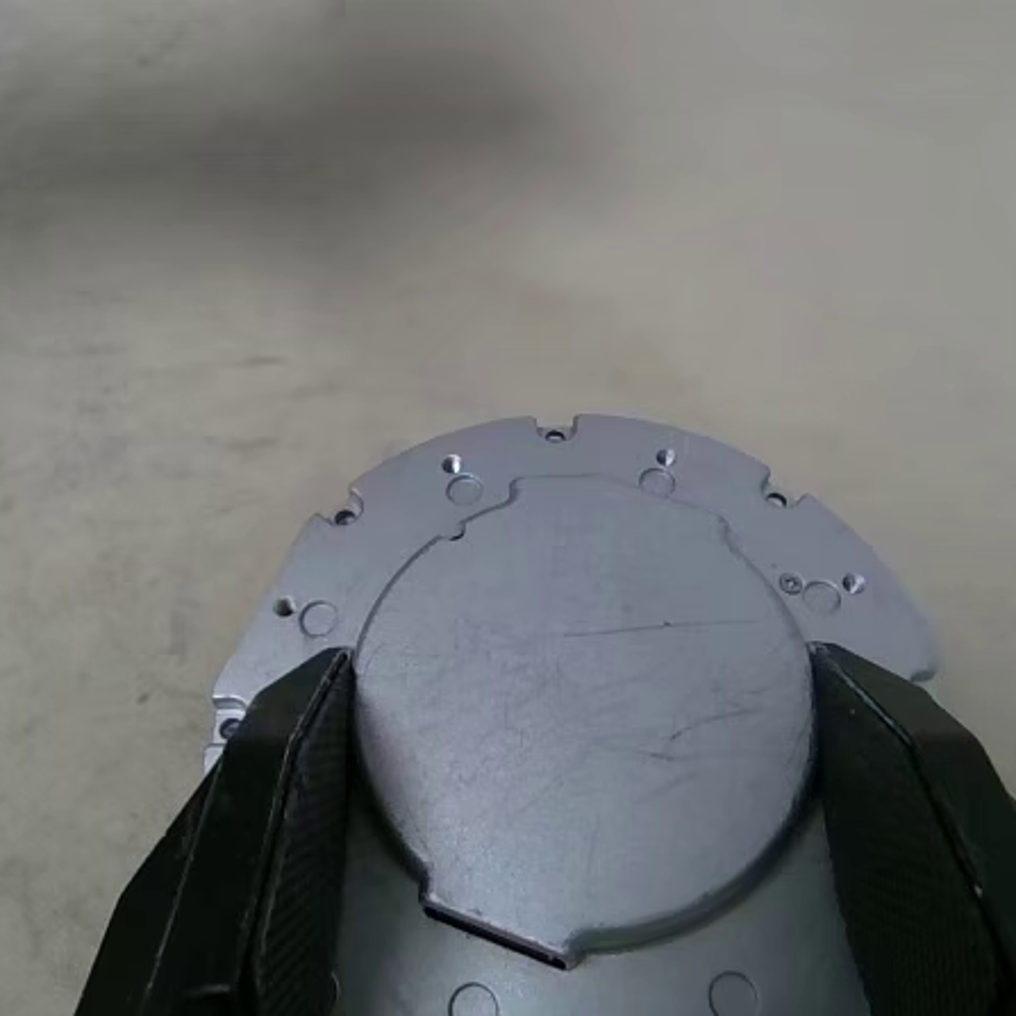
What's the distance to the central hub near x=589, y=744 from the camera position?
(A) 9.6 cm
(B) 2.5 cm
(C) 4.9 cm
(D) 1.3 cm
(A)
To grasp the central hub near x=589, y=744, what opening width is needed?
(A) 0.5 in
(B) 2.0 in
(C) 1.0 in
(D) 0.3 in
(B)
